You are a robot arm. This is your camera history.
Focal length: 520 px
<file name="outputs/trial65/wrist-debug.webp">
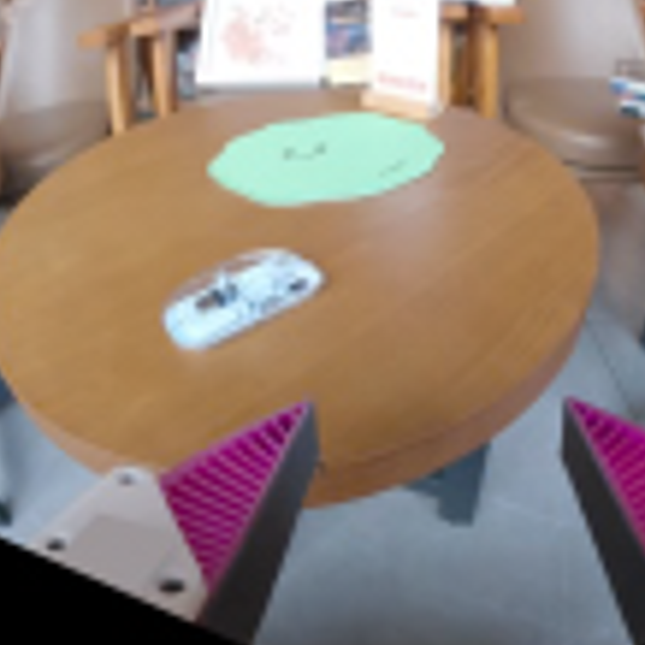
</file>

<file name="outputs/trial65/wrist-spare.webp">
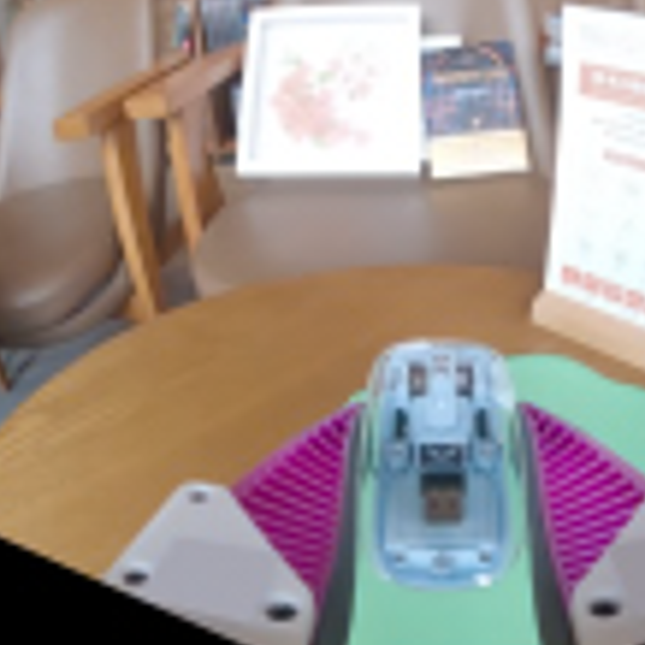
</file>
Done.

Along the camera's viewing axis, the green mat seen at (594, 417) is 27.8 cm out.
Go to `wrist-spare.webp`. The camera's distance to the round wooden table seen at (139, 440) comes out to 32.7 cm.
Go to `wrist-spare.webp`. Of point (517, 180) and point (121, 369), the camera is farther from point (517, 180).
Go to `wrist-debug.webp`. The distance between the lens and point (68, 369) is 32.1 cm.
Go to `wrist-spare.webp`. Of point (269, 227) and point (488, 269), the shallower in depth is point (488, 269).
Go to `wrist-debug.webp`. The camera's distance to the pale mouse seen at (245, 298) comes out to 33.6 cm.
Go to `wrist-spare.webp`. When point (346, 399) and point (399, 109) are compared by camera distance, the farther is point (399, 109).
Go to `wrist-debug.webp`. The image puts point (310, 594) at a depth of 69.6 cm.
